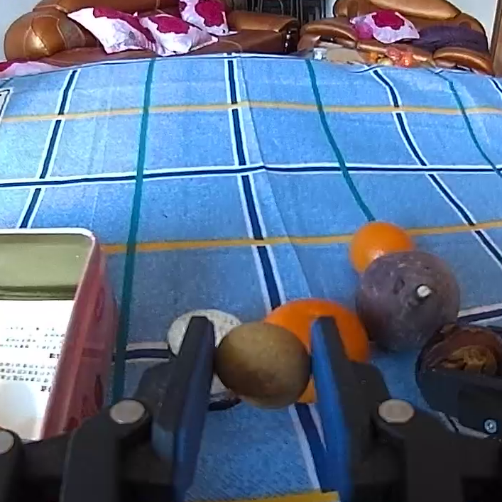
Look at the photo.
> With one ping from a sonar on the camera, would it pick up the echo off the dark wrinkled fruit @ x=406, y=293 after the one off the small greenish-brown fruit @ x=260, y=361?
yes
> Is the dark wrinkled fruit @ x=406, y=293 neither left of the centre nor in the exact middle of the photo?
yes
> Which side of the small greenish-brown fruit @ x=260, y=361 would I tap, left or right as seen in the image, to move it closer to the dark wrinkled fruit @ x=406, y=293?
left
